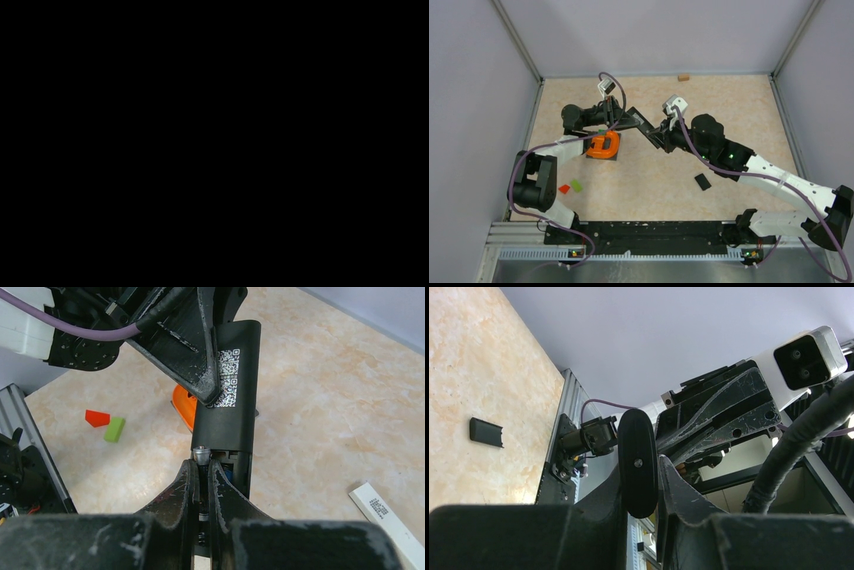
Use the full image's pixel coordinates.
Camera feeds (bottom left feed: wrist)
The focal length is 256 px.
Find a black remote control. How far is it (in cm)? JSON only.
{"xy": [228, 417], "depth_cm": 15.2}
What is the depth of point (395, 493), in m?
0.394
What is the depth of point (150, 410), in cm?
52.8
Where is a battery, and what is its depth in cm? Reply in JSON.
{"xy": [199, 455], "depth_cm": 13.7}
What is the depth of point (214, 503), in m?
0.086
